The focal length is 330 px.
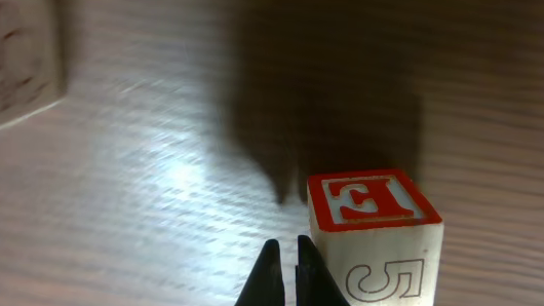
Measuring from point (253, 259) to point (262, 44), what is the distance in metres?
0.073

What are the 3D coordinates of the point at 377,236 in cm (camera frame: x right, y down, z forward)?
(2.6, 2.0, 8.1)

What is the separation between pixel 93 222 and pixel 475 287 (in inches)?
5.50

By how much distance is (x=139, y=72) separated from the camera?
0.307ft

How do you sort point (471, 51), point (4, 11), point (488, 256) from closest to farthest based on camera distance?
1. point (4, 11)
2. point (471, 51)
3. point (488, 256)

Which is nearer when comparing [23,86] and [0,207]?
[23,86]

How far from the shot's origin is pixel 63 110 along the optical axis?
0.098 meters

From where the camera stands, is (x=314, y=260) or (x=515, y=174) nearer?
(x=314, y=260)

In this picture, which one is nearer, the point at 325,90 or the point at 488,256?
the point at 325,90

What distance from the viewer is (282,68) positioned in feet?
0.306

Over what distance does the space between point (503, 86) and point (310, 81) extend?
2.24 inches

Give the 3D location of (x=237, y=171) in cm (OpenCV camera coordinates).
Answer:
(-1.1, 0.6, 10.6)

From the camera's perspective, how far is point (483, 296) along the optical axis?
0.413ft

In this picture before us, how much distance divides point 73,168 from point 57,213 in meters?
0.018

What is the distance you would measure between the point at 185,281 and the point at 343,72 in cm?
9.2

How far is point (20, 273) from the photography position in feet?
0.397

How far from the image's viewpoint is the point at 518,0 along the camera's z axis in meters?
0.086

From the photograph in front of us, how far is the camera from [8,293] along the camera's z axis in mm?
124

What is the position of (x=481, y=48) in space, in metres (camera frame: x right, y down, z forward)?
(0.059, -0.029, 0.091)

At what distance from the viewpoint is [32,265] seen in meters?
0.120

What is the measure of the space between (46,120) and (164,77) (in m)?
0.039

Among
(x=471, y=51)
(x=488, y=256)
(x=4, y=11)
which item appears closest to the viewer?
(x=4, y=11)

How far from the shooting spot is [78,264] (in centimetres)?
11.9
